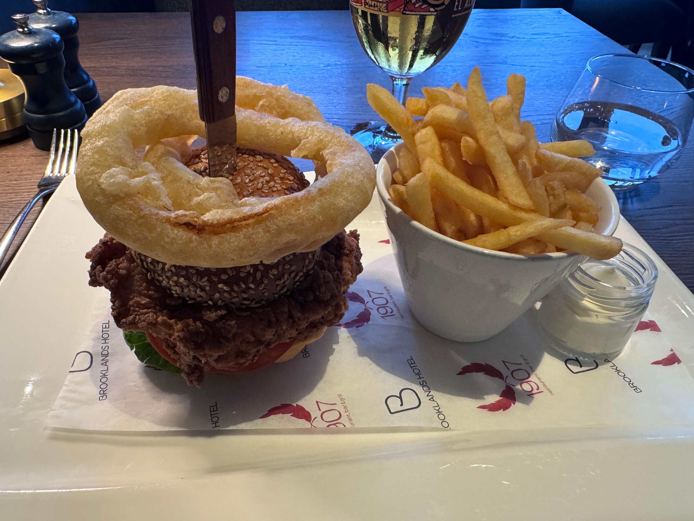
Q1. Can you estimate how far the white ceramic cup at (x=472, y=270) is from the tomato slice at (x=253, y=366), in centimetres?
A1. Just about 11.5 cm.

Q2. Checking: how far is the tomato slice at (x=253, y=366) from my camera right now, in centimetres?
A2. It's 30.2 cm away.

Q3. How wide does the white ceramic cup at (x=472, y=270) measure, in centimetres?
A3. I'd say 10.4 cm.

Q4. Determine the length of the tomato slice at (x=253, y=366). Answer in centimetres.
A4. Best guess, 6.3 cm.

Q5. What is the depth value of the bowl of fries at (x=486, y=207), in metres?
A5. It's about 0.283 m away.

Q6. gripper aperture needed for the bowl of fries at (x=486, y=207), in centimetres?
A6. 11.7 cm wide.

